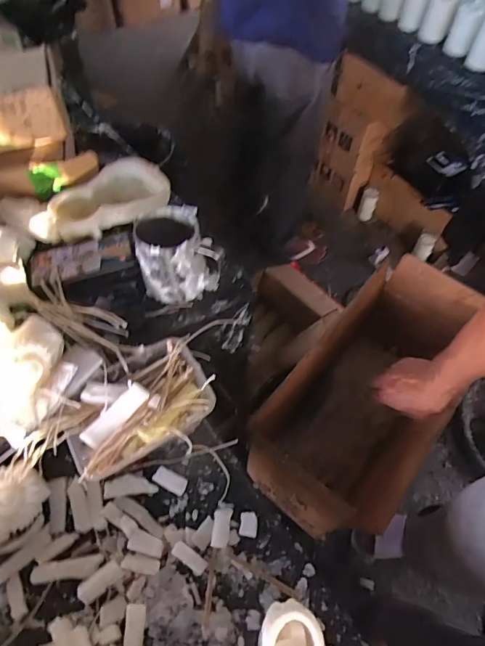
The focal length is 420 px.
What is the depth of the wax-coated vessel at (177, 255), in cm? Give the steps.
Opposite edges: (177, 206), (177, 306)
Real size ≈ 13.9 cm
Size in the image = 306 - 206 = 100 px
Distance from the camera = focal length · real size / size in the image = 420 · 13.9 / 100 = 58.4 cm
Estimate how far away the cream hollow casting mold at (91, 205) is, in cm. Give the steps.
Opposite edges: (34, 235), (163, 172)
Real size ≈ 23.0 cm
Size in the image = √((163 - 34)² + (235 - 172)²) = 144 px
Distance from the camera = focal length · real size / size in the image = 420 · 23.0 / 144 = 67.1 cm
